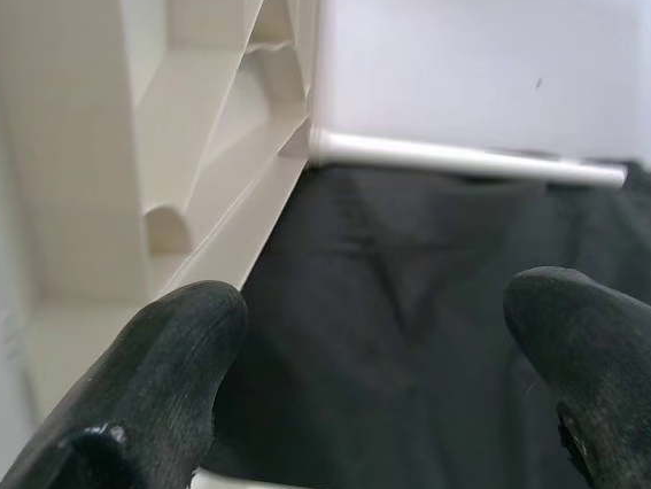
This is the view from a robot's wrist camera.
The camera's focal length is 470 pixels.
**Question:** Which one is closer up, the point at (522,309) or the point at (628,476)? Answer in a sentence.
**Answer:** Weighing the point at (522,309) against the point at (628,476) for camera distance, the nearer is the point at (628,476).

**Question:** Of the two, the point at (442,297) and the point at (136,324), which one is farther back? Answer in a sentence.
**Answer:** Between the point at (442,297) and the point at (136,324), the more distant from the lens is the point at (442,297).

**Question:** How far is the point at (579,330) from where the picture was taken? Roughly is fine. Answer in a sentence.
**Answer:** Measured from the camera, the point at (579,330) is 74 millimetres away.

**Question:** Range to the point at (593,288)? Roughly is fine. Answer in a sentence.
**Answer:** The point at (593,288) has a depth from the camera of 80 millimetres.

